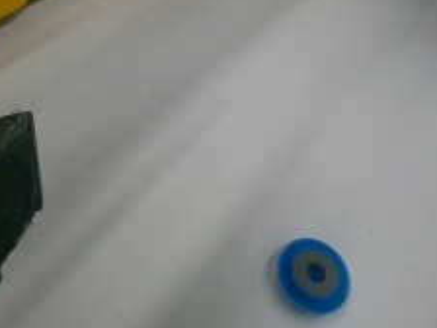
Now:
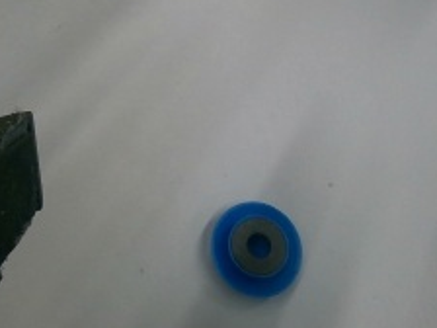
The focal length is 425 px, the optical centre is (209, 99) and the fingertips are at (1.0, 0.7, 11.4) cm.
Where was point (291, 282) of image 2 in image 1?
[343, 303]
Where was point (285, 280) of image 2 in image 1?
[338, 301]
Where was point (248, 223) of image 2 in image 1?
[306, 254]
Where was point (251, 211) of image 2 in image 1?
[308, 245]
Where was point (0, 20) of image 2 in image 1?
[107, 80]
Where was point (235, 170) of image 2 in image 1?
[293, 213]
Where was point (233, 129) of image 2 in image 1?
[290, 180]
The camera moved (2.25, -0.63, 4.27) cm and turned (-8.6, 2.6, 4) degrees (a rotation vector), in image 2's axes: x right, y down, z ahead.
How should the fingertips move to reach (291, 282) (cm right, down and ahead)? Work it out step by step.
Same point in image 1: (343, 303)
Lens distortion: small
Corrected for the turn = (343, 303) rotated by (8.6, -2.6, -4) degrees = (326, 219)
Shift in y = 219 - 282 = -63 px
Pixels from centre = 219 - 99 = 120 px
Depth = (focal length × move down - pixels from centre × move ahead) / shift = (425 × (-0.63) - 120 × 4.27) / (-63) = (-267.75 - 512.4) / (-63) = -780.15 / (-63) = 12.4 cm
Right of the camera = (x - centre x) × depth / focal length = (291 - 209) × 12.4 / 425 = 2.4 cm
Down from the camera = (y - centre y) × depth / focal length = (282 - 99) × 12.4 / 425 = 5.3 cm
Offset = (right, down, depth) - fingertips = (2.4, 5.3, 12.4) - (1.0, 0.7, 11.4) = (1.4, 4.6, 1.0) cm
Between the fingers? no
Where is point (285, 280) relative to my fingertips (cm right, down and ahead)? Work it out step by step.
Same point in image 1: (338, 301)
Lens distortion: small
Corrected for the turn = (338, 301) rotated by (8.6, -2.6, -4) degrees = (321, 218)
Shift in y = 218 - 280 = -62 px
Pixels from centre = 218 - 99 = 119 px
Depth = (focal length × move down - pixels from centre × move ahead) / shift = (425 × (-0.63) - 119 × 4.27) / (-62) = (-267.75 - 508.13) / (-62) = -775.88 / (-62) = 12.5 cm
Right of the camera = (x - centre x) × depth / focal length = (285 - 209) × 12.5 / 425 = 2.2 cm
Down from the camera = (y - centre y) × depth / focal length = (280 - 99) × 12.5 / 425 = 5.3 cm
Offset = (right, down, depth) - fingertips = (2.2, 5.3, 12.5) - (1.0, 0.7, 11.4) = (1.2, 4.6, 1.1) cm
Between the fingers? no
